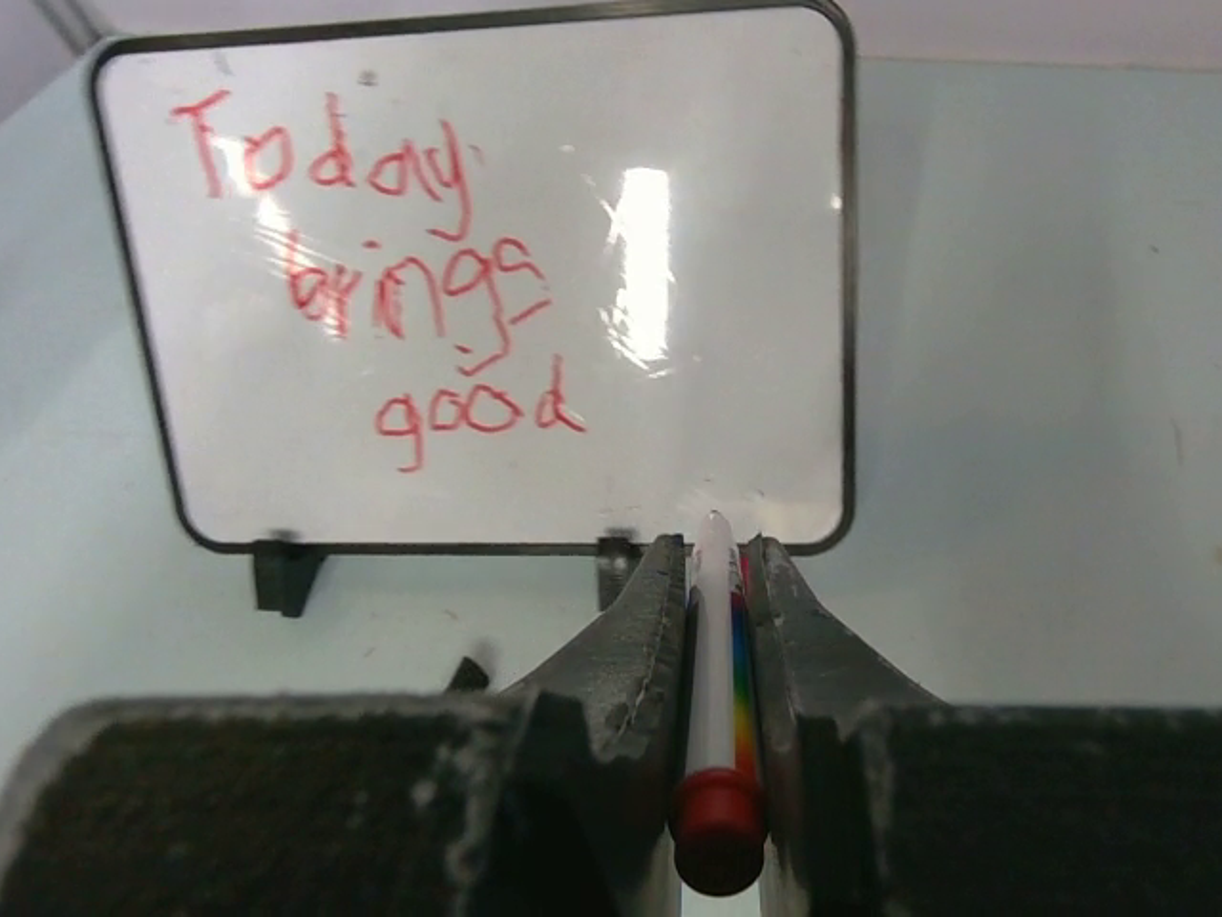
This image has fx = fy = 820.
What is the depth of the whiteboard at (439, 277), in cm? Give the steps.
Real size ≈ 29.4 cm
Edges: (130, 280), (852, 275)
Size in pixels = √((852 - 130)² + (280 - 275)²) = 722 px
Depth = focal length × real size / size in pixels = 820 × 29.4 / 722 = 33.4 cm
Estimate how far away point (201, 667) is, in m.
0.355
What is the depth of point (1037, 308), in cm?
42.8
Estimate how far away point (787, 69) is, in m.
0.290
